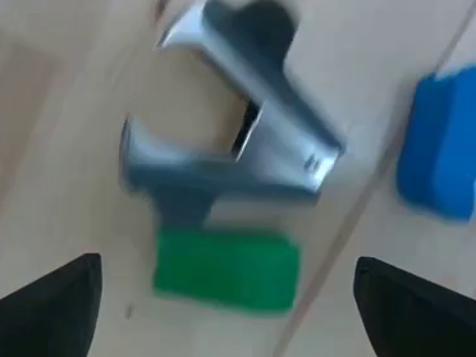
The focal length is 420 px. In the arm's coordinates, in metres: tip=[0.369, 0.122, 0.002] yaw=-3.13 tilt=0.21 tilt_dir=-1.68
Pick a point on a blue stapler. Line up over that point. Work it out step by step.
Blue stapler: at (462, 160)
Spot straight below the gripper: (232, 273)
Offset right in the picture ≈ 0.056 m
Offset up in the picture ≈ 0.029 m
Picture right, in the arm's axes = (cos(yaw), sin(yaw)) = (cos(-3.13), sin(-3.13)) = (-1.000, -0.012)
Picture up, in the arm's axes = (-sin(yaw), cos(yaw)) = (0.012, -1.000)
Move = offset right × picture right + offset up × picture up = 0.056 × (-1.000, -0.012) + 0.029 × (0.012, -1.000) = (-0.056, -0.030) m
New position = tip + move = (0.369, 0.122) + (-0.056, -0.030) = (0.313, 0.092) m
Distance to move = √((-0.056)² + (-0.030)²) = 0.064 m
Lined up already (within 0.02 m)? 0.064 ≥ 0.02, so no
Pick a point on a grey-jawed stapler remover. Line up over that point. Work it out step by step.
Grey-jawed stapler remover: at (277, 165)
Spot straight below the gripper: (232, 273)
Offset right in the picture ≈ 0.010 m
Offset up in the picture ≈ 0.028 m
Picture right, in the arm's axes = (cos(yaw), sin(yaw)) = (cos(-3.13), sin(-3.13)) = (-1.000, -0.012)
Picture up, in the arm's axes = (-sin(yaw), cos(yaw)) = (0.012, -1.000)
Move = offset right × picture right + offset up × picture up = 0.010 × (-1.000, -0.012) + 0.028 × (0.012, -1.000) = (-0.010, -0.028) m
New position = tip + move = (0.369, 0.122) + (-0.010, -0.028) = (0.359, 0.094) m
Distance to move = √((-0.010)² + (-0.028)²) = 0.030 m
Lined up already (within 0.02 m)? 0.030 ≥ 0.02, so no
